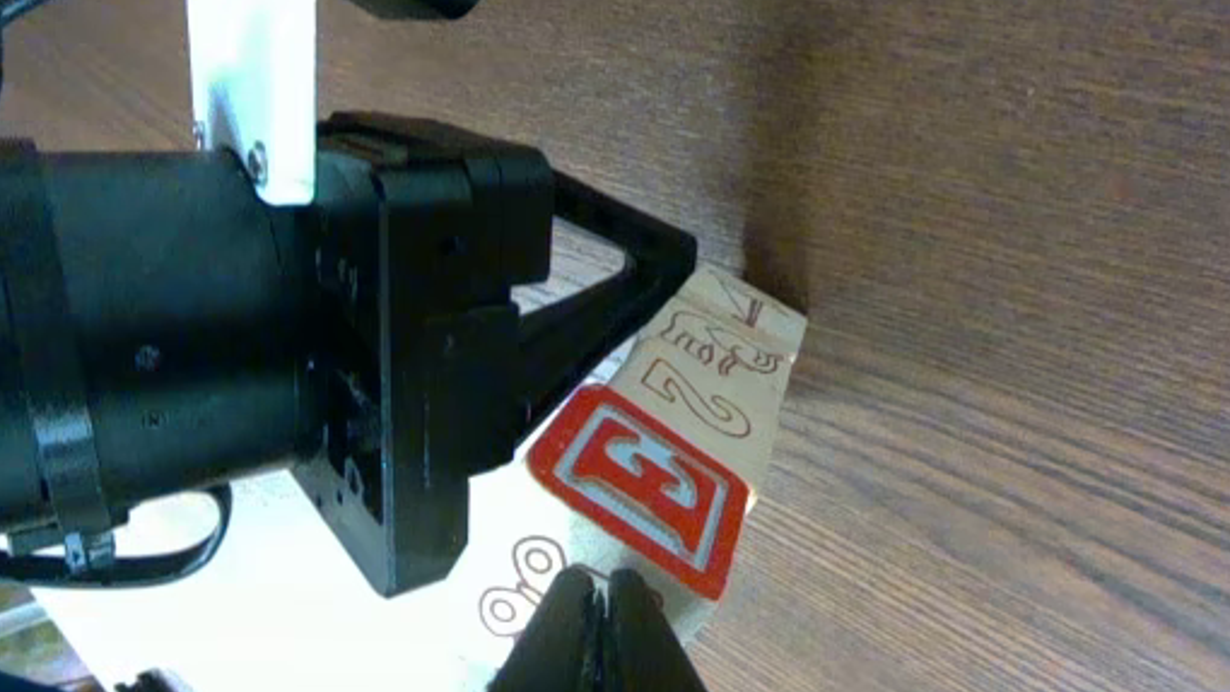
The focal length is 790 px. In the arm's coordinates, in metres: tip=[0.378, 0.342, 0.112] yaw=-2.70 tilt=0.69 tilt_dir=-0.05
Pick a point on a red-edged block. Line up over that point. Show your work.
Red-edged block: at (611, 459)
Spot straight below the gripper: (694, 541)
Gap right in the image ≈ -0.018 m
Gap up in the image ≈ 0.009 m
Image right, in the arm's axes = (cos(yaw), sin(yaw)) = (cos(-2.70), sin(-2.70)) = (-0.904, -0.427)
Image up, in the arm's axes = (-sin(yaw), cos(yaw)) = (0.427, -0.904)
Move = gap right · image right + gap up · image up = -0.018 · (-0.904, -0.427) + 0.009 · (0.427, -0.904) = (0.020, 0.000) m
Goal = tip + move = (0.378, 0.342) + (0.020, 0.000) = (0.398, 0.342) m
Length of the move = √(0.020² + 0.000²) = 0.02000 m
Lined up already (within 0.02 m)? 0.02000 ≥ 0.02, so no
